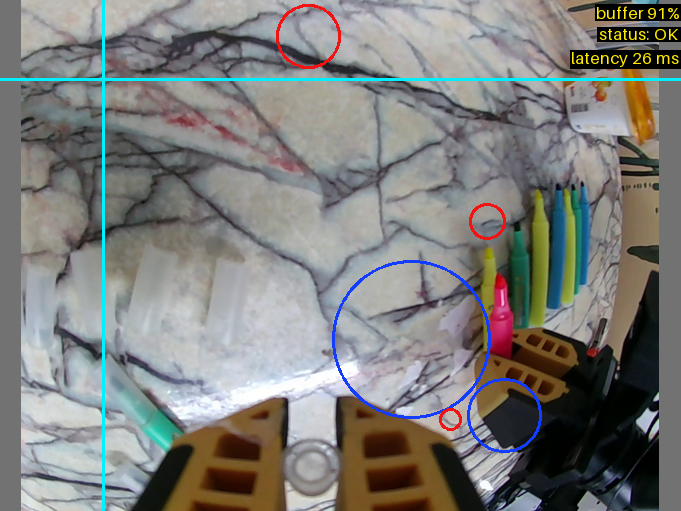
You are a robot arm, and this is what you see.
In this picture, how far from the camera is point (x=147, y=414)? ~0.126 m
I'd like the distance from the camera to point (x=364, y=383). ~0.180 m
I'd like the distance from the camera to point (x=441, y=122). ~0.180 m
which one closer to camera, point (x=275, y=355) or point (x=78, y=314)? point (x=78, y=314)
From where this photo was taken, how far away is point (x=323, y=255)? ~0.160 m
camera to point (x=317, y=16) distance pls ~0.144 m
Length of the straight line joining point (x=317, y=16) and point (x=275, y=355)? ~0.176 m
